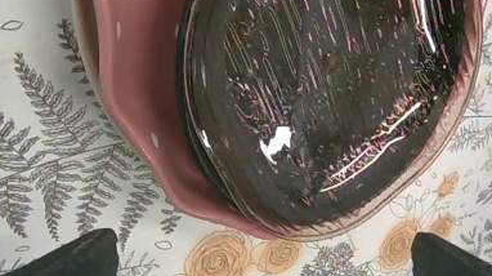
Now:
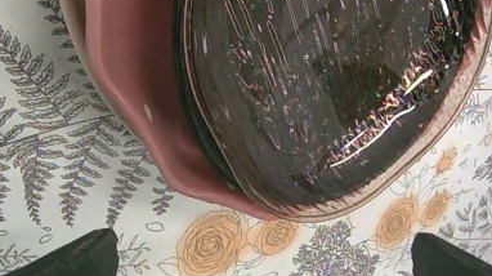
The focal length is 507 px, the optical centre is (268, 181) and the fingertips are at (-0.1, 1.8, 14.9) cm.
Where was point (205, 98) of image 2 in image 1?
[204, 128]
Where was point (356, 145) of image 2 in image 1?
[351, 169]
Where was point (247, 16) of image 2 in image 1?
[244, 54]
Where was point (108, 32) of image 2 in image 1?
[119, 70]
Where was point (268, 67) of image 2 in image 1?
[265, 99]
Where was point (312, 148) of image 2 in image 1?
[308, 173]
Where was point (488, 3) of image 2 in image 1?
[474, 38]
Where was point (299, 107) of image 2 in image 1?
[295, 135]
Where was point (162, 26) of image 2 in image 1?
[166, 64]
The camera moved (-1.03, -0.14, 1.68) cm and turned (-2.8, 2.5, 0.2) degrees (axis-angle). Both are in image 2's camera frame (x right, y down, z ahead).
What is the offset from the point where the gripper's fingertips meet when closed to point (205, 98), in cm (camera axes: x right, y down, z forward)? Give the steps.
In image 1: (204, 128)
Lens distortion: small
Corrected for the turn = (204, 128) rotated by (2.8, -2.5, -0.2) degrees = (181, 103)
Shift in x = 181 - 205 = -24 px
Pixels from centre = 181 - 268 = -87 px
Depth = (focal length · move right - pixels from centre · move ahead) / shift = (507 · (-1.03) - (-87) · 1.68) / (-24) = (-522.21 - (-146.16)) / (-24) = -376.05 / (-24) = 15.7 cm
Right of the camera = (x - centre x) · depth / focal length = (205 - 268) · 15.7 / 507 = -2.0 cm
Down from the camera = (y - centre y) · depth / focal length = (98 - 181) · 15.7 / 507 = -2.6 cm
From the fingertips = (right, down, depth) - fingertips = (-2.0, -2.6, 15.7) - (-0.1, 1.8, 14.9) = (-1.9, -4.4, 0.8) cm
Between the fingers? no
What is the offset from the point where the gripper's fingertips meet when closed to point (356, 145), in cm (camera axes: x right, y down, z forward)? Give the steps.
In image 1: (351, 169)
Lens distortion: small
Corrected for the turn = (351, 169) rotated by (2.8, -2.5, -0.2) degrees = (329, 144)
Shift in x = 329 - 356 = -27 px
Pixels from centre = 329 - 268 = 61 px
Depth = (focal length · move right - pixels from centre · move ahead) / shift = (507 · (-1.03) - 61 · 1.68) / (-27) = (-522.21 - 102.48) / (-27) = -624.69 / (-27) = 23.1 cm
Right of the camera = (x - centre x) · depth / focal length = (356 - 268) · 23.1 / 507 = 4.0 cm
Down from the camera = (y - centre y) · depth / focal length = (145 - 181) · 23.1 / 507 = -1.6 cm
From the fingertips = (right, down, depth) - fingertips = (4.0, -1.6, 23.1) - (-0.1, 1.8, 14.9) = (4.1, -3.4, 8.2) cm
Between the fingers? no
